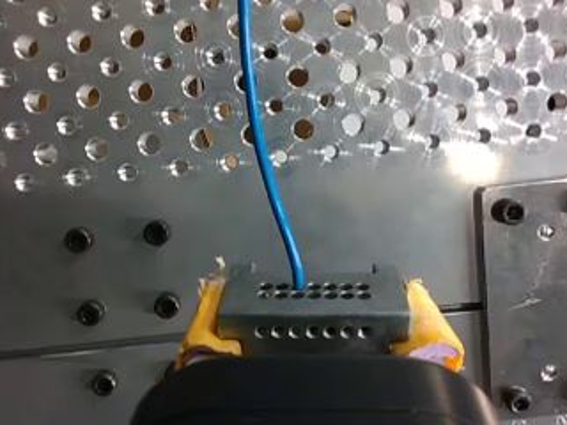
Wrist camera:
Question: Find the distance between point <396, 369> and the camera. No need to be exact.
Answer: 8 cm.

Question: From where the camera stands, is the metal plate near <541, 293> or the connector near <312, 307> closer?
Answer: The connector.

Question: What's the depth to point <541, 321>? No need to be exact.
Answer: 22 cm.

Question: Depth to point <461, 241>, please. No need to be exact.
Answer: 22 cm.

